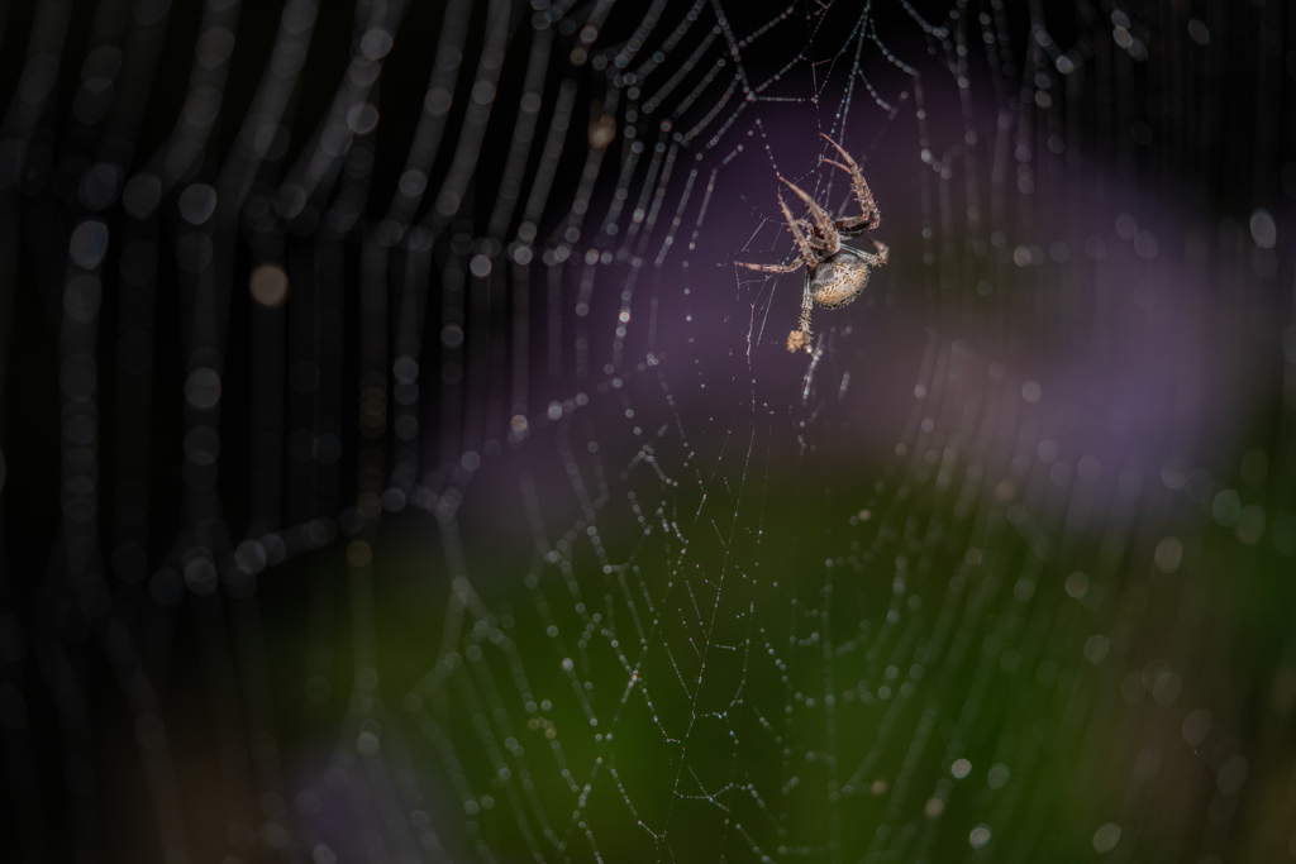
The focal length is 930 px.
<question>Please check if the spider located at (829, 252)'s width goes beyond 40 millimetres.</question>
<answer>no</answer>
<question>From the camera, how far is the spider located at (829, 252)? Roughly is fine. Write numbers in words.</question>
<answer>one hundred three millimetres</answer>
